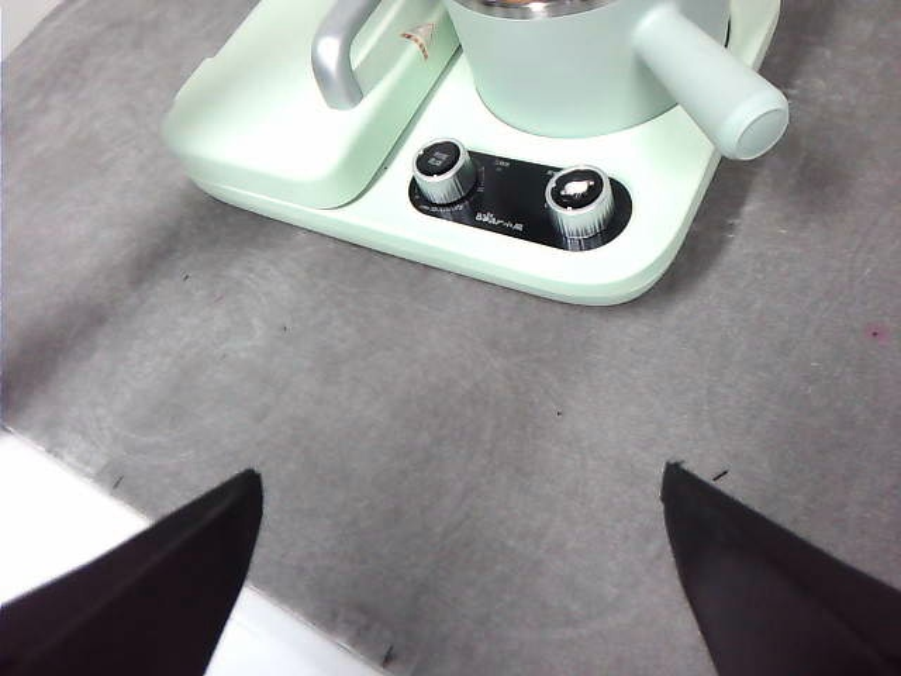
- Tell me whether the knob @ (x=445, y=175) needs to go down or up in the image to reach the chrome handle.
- up
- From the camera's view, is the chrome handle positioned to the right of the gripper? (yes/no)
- no
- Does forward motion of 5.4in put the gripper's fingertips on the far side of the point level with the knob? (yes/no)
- no
